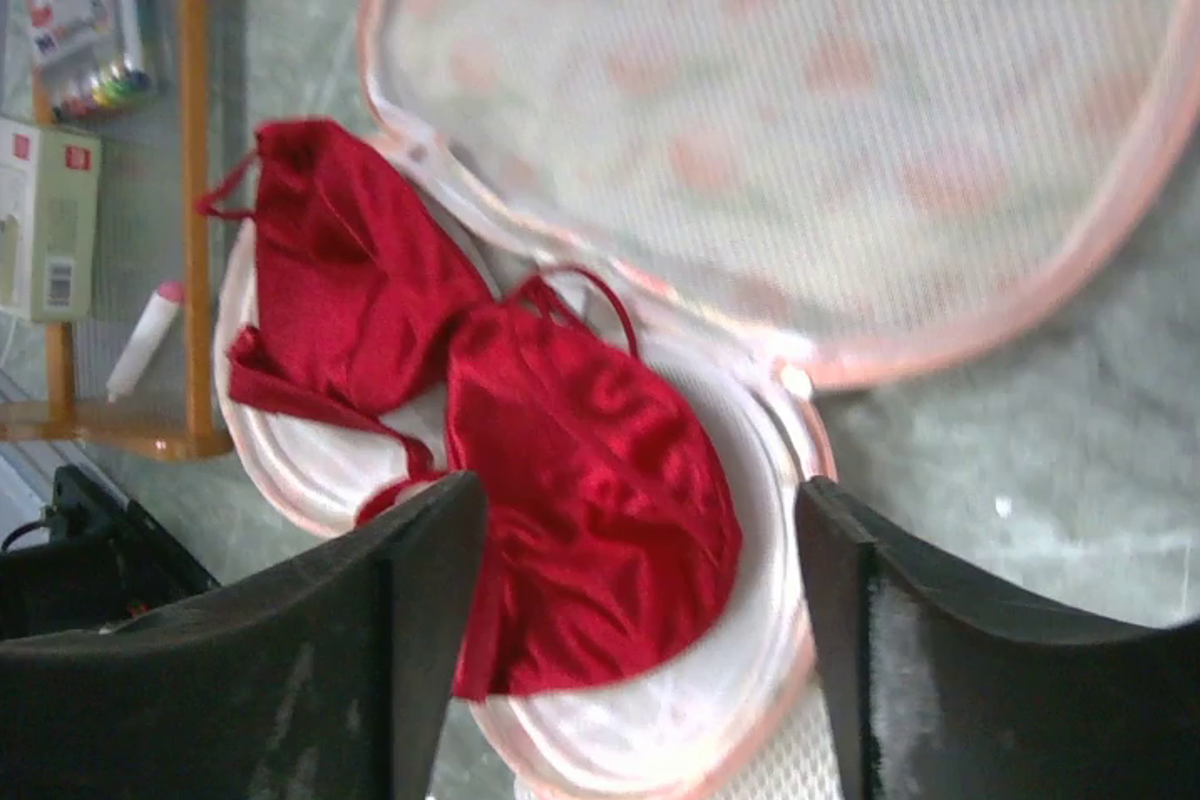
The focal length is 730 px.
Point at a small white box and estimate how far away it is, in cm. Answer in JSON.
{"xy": [32, 218], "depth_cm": 40.8}
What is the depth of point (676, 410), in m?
0.224
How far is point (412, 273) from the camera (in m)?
0.257
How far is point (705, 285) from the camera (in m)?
0.255
